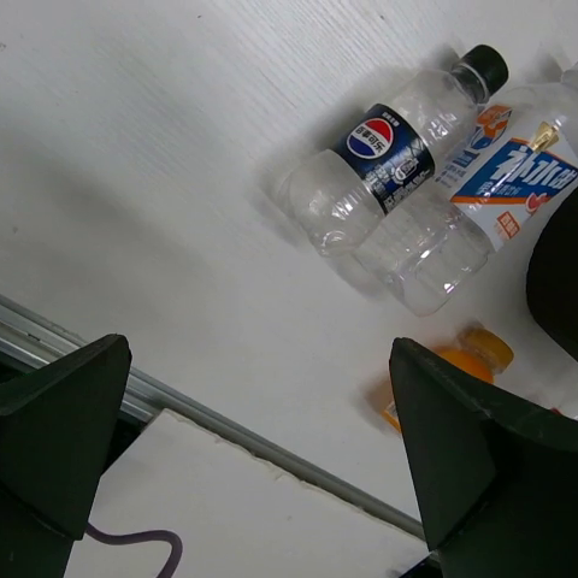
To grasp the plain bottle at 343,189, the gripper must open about 5.3cm.
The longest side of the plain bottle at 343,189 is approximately 15.4cm.
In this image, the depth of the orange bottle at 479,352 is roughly 40.7cm.
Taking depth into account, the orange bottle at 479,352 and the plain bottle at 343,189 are 22.0cm apart.
